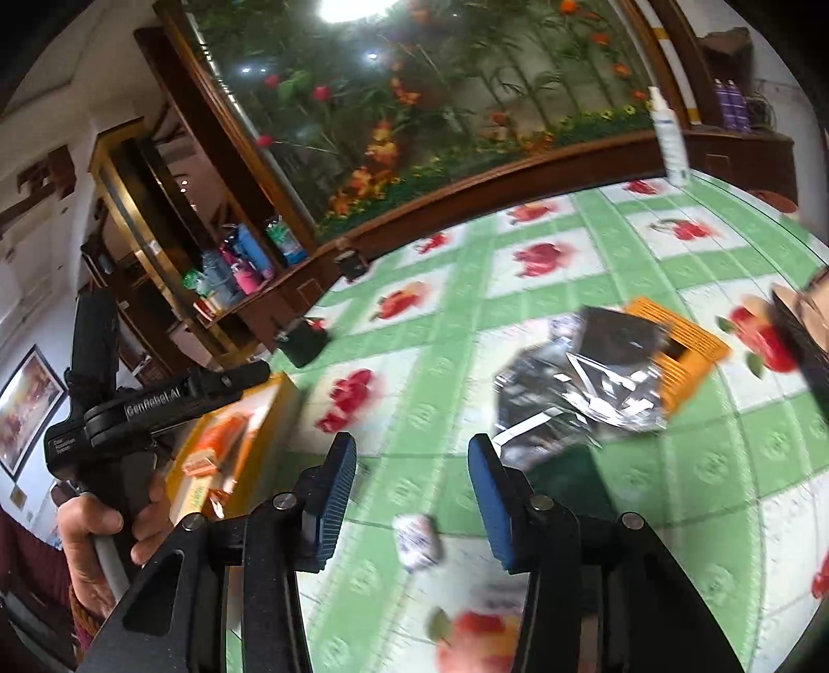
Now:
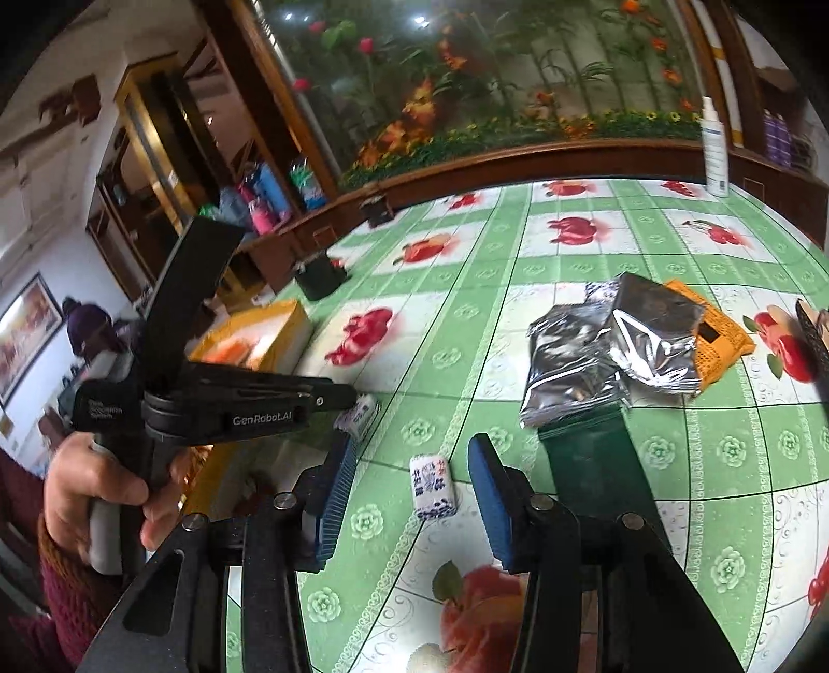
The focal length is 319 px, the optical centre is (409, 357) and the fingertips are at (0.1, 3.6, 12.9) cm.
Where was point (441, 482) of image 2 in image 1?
[425, 541]
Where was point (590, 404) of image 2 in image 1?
[557, 448]
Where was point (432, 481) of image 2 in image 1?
[417, 540]
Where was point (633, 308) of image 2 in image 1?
[592, 345]
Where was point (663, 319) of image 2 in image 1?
[622, 352]
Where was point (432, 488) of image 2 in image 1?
[417, 546]
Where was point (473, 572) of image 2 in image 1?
[462, 616]
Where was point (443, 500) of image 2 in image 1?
[428, 557]
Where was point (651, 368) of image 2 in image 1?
[613, 406]
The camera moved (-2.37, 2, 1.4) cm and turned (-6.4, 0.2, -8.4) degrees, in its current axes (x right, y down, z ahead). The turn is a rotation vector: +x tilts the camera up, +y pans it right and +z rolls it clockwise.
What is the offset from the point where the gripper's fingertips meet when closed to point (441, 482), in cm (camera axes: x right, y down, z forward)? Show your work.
In image 1: (425, 541)
Lens distortion: too large to triangulate
Depth by eye ≈ 15.8 cm
Right of the camera ≈ 1.7 cm
Down from the camera ≈ 6.6 cm
From the fingertips = (right, down, depth) - fingertips = (1.7, 6.6, 15.8) - (0.1, 3.6, 12.9) = (1.6, 3.0, 2.9) cm
Between the fingers? no
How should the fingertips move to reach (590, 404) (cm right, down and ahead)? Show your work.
In image 1: (557, 448)
Lens distortion: too large to triangulate
Depth by eye ≈ 15.7 cm
Right of the camera ≈ 10.2 cm
Down from the camera ≈ 2.7 cm
From the fingertips = (right, down, depth) - fingertips = (10.2, 2.7, 15.7) - (0.1, 3.6, 12.9) = (10.1, -0.9, 2.8) cm
Between the fingers? no
